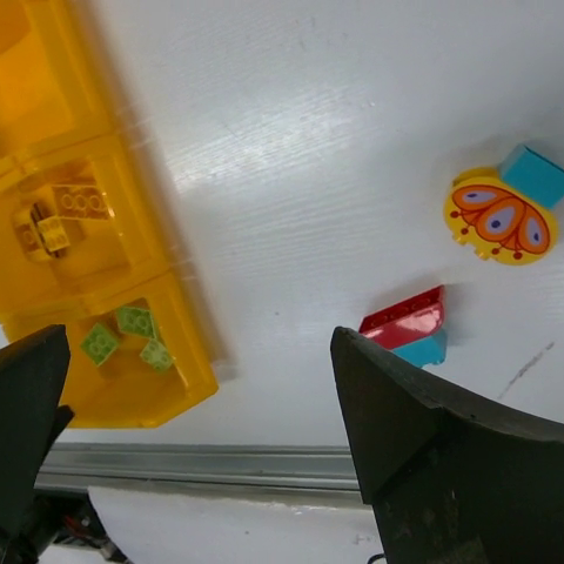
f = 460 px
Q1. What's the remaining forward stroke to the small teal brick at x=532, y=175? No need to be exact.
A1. 12 cm.

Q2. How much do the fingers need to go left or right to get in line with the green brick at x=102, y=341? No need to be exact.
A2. Left: 11 cm.

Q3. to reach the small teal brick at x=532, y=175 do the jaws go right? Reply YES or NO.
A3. YES.

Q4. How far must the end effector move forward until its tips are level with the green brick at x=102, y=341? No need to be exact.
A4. 17 cm.

